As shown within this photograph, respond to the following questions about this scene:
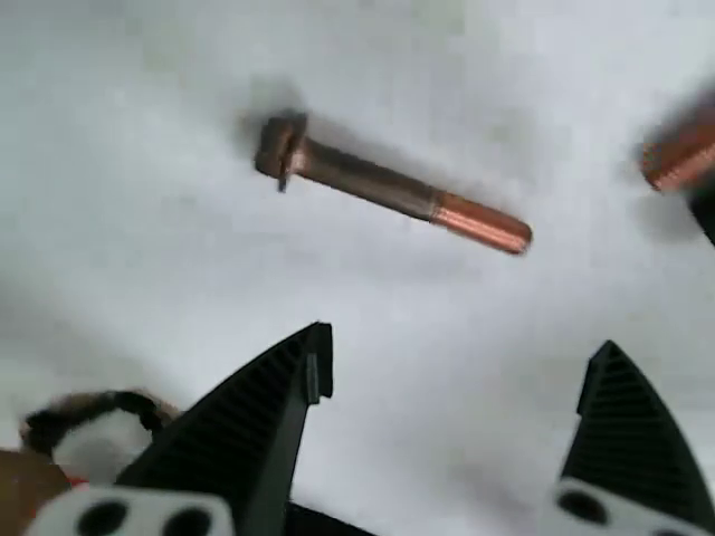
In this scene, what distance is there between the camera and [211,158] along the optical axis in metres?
0.146

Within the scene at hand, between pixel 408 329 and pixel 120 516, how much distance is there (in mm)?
115

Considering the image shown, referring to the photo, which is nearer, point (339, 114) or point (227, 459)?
point (227, 459)

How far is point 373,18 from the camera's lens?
0.117m

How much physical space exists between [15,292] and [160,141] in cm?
10.2

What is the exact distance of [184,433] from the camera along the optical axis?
92 mm

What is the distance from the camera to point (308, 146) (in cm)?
13.3

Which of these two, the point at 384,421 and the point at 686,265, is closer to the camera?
the point at 686,265

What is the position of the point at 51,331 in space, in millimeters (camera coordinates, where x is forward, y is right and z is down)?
(207, -125, 26)

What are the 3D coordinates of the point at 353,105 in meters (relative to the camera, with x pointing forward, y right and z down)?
(0.130, -0.001, -0.042)

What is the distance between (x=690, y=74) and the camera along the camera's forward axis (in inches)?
4.47

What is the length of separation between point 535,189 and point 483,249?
0.077 ft

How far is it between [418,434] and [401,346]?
0.167 ft

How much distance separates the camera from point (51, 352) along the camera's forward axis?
0.216m

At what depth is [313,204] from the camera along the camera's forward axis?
15.0 cm

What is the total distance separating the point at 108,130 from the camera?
146mm

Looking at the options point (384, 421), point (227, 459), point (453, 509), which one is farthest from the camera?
point (453, 509)

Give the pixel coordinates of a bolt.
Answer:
(391, 185)
